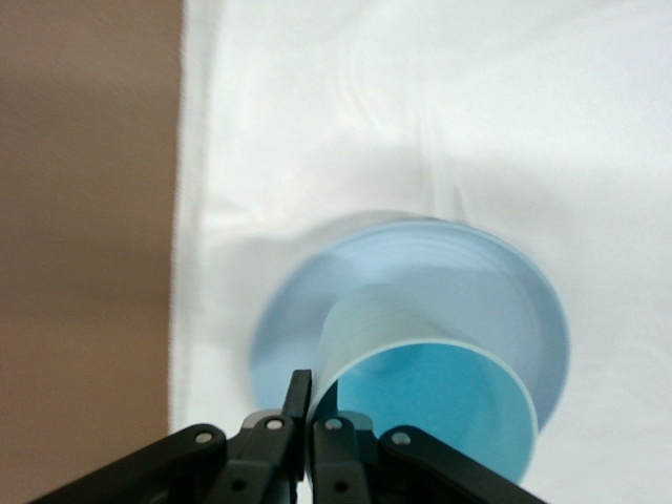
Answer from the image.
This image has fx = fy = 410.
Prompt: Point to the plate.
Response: (420, 273)

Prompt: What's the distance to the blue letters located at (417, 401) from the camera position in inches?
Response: This photo doesn't show any blue letters.

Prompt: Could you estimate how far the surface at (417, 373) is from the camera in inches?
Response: About 8.5 in

